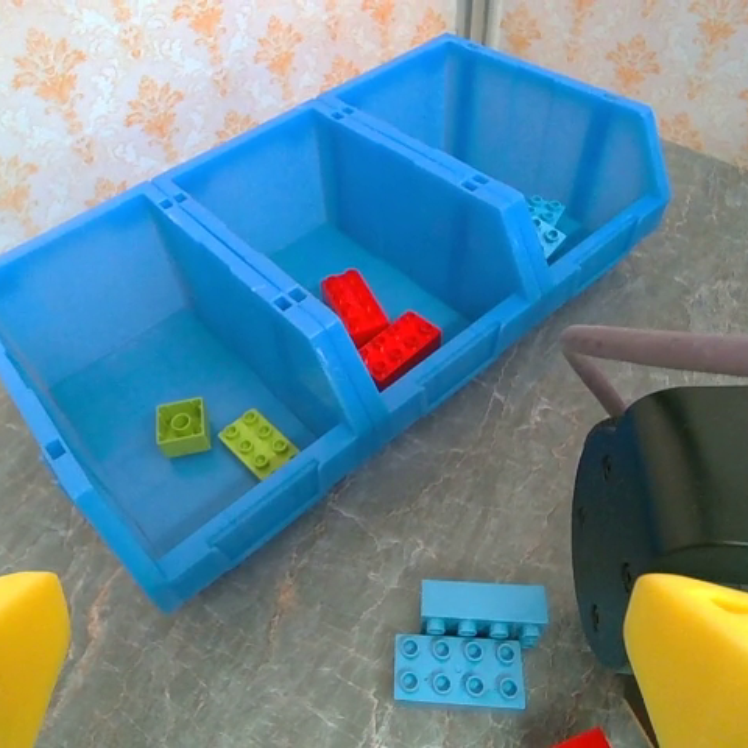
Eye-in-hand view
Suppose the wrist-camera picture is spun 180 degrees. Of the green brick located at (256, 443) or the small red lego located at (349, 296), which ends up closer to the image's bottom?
the small red lego
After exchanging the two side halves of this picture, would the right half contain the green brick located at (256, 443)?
yes
